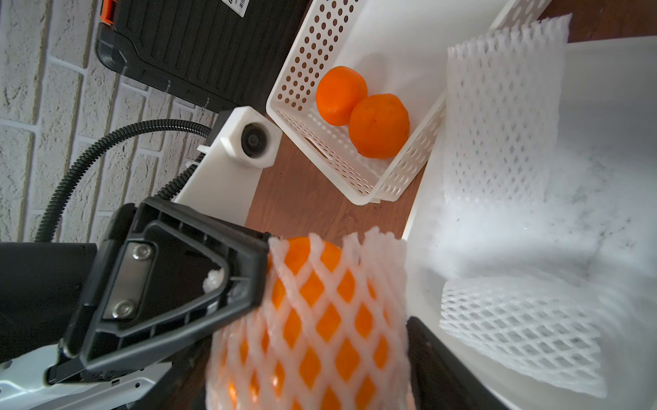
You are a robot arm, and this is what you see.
Operator: Estimate how much forward motion is left before the fingertips draw level with the orange at 340,87. I need it in cm. Number only.
Robot: 28.7
Operator: How far is the fingertip position from the white perforated basket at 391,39? I need it in cm. Number only.
Robot: 36.8
Operator: how far left-right is the orange at 340,87 relative to the hand
I need it in cm. Number only. Count right as positive.
Robot: +3.0
Operator: In the gripper's frame of reference, is the orange at 340,87 up or down from the jaws' axis, and how much? I need it in cm. Number only. Use signs: + is down.
Robot: -7.7
